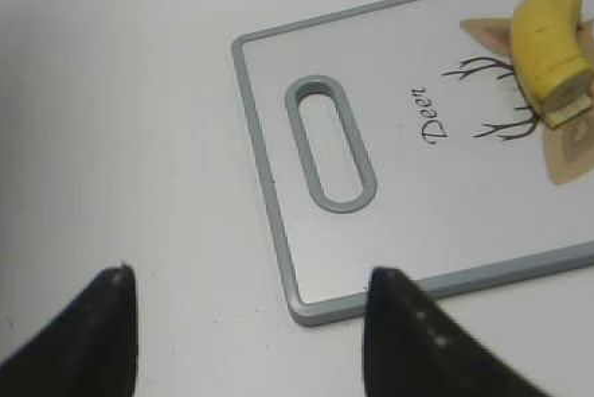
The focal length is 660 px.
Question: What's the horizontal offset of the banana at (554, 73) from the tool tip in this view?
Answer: 0.177 m right

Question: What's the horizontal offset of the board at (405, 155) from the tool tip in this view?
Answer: 0.096 m right

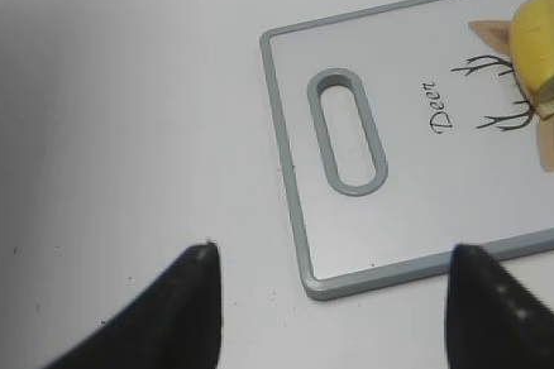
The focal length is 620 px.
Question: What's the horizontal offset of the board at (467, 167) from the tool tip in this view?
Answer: 0.087 m right

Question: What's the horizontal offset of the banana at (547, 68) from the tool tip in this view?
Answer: 0.139 m right

